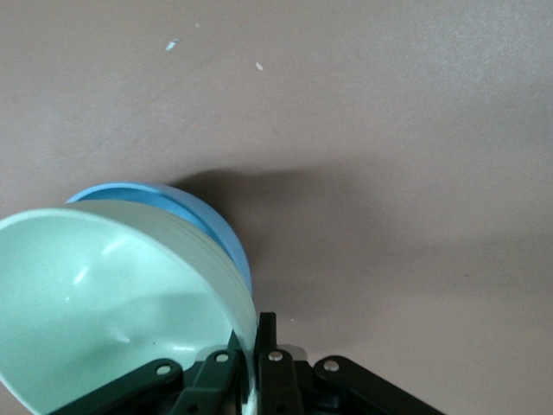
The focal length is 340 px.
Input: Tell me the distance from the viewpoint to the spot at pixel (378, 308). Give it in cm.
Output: 22.3 cm
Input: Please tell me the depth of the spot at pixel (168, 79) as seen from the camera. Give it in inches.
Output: 8.4 in
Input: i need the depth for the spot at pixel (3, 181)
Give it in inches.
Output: 10.4 in
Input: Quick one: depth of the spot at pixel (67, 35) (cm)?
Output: 22.1 cm
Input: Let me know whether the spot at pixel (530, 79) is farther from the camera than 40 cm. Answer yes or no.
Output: No
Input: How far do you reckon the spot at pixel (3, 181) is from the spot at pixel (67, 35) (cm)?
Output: 13.0 cm
